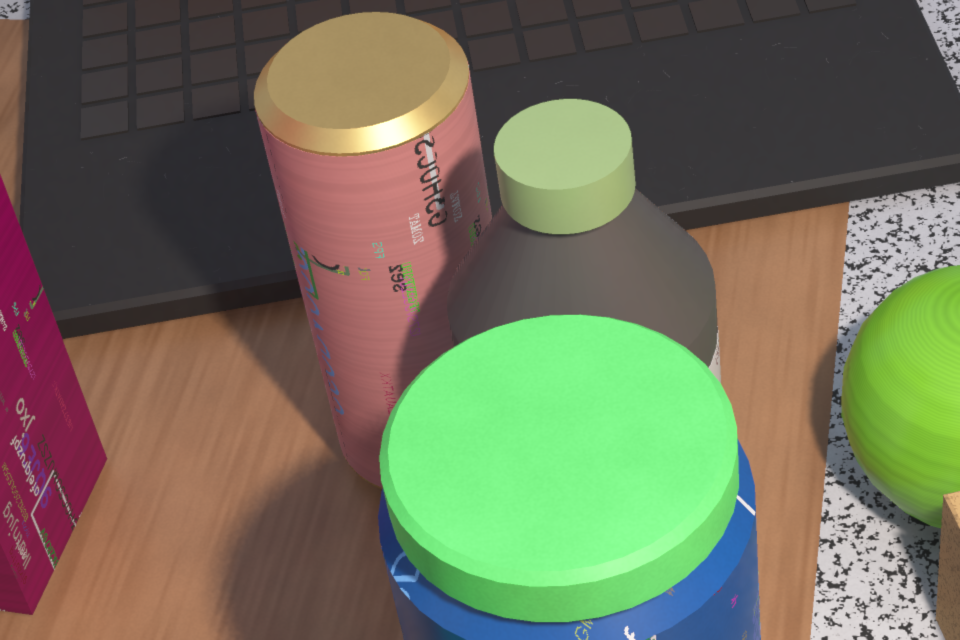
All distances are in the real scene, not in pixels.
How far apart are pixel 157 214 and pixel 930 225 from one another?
242 mm

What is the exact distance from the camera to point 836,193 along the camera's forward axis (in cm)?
63.9

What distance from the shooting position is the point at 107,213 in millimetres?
664

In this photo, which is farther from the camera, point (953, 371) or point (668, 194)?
point (668, 194)

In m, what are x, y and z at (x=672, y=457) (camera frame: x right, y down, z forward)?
(0.037, 0.026, 0.397)

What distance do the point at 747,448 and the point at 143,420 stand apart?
0.178 m

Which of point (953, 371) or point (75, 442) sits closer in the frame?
point (953, 371)

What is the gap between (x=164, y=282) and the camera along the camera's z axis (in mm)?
638

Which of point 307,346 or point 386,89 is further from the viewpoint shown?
point 307,346

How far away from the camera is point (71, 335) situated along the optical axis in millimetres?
640

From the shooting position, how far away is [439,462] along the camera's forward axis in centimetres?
40.3

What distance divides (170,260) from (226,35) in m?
0.112

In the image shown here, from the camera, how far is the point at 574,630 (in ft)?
1.286

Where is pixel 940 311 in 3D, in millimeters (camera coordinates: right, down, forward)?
(115, -2, 519)

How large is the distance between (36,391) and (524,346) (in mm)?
186

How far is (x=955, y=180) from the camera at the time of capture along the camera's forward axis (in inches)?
25.25

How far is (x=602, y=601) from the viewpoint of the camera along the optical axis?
15.19 inches

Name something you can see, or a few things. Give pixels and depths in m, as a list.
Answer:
- jar (568,491): 0.394 m
